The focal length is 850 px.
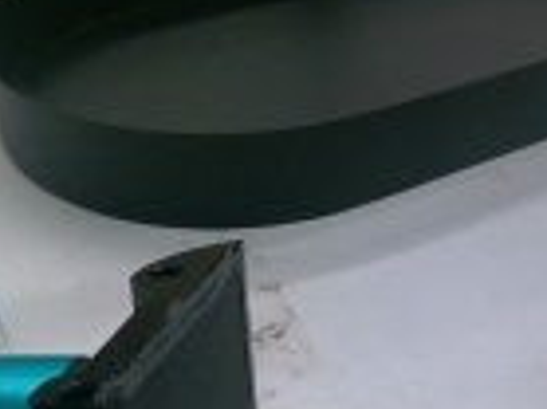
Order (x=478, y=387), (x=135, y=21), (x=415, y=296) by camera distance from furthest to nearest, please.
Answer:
(x=135, y=21) → (x=415, y=296) → (x=478, y=387)

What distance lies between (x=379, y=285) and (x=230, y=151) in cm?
5.0

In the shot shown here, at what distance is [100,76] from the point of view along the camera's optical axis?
30.7 centimetres

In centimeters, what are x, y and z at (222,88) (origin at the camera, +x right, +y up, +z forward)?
(-1.5, 3.8, 29.8)

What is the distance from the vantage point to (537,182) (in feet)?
0.815

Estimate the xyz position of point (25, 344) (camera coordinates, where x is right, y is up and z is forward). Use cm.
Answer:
(-5.5, -3.2, 20.5)

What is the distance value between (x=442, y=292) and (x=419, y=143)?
0.164 ft

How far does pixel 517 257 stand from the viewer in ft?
0.721

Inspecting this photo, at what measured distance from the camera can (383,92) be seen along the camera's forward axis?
0.966ft

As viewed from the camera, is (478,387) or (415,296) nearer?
(478,387)

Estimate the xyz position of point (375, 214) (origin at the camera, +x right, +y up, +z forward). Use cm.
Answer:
(2.9, -0.3, 23.9)

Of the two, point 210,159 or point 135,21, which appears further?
point 135,21

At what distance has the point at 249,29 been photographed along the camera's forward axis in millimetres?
335

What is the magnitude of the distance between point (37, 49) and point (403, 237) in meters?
0.151

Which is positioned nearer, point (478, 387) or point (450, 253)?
point (478, 387)

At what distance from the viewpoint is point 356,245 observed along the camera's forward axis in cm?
22.8

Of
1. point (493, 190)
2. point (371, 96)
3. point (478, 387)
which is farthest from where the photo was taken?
point (371, 96)

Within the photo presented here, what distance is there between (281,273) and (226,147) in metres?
0.034

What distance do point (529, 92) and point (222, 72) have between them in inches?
4.26

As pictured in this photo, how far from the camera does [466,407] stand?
178mm

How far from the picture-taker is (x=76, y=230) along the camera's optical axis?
0.789 feet

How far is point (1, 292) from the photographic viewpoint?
0.221m

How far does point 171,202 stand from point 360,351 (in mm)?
69
